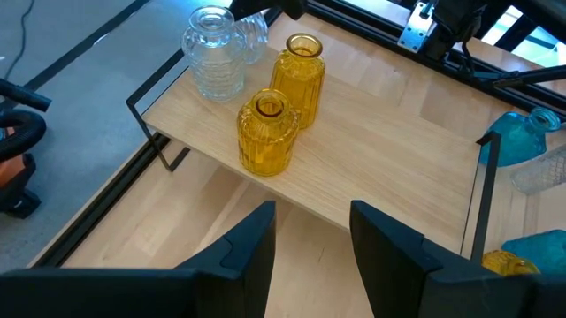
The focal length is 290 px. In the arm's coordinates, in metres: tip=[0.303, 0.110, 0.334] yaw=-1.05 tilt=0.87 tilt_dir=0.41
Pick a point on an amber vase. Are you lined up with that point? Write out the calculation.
Amber vase: at (297, 78)
Spot straight below the gripper: (264, 293)
Error right in the image ≈ 0.016 m
Error up in the image ≈ 0.180 m
Image right, in the arm's axes = (cos(yaw), sin(yaw)) = (cos(-1.05), sin(-1.05)) = (0.498, -0.867)
Image up, in the arm's axes = (-sin(yaw), cos(yaw)) = (0.867, 0.498)
Move = error right · image right + error up · image up = 0.016 · (0.498, -0.867) + 0.180 · (0.867, 0.498) = (0.164, 0.076) m
New position = tip + move = (0.303, 0.110) + (0.164, 0.076) = (0.467, 0.186) m
Distance to move = √(0.164² + 0.076²) = 0.181 m
Lined up (within 0.02 m)? 0.181 ≥ 0.02, so no
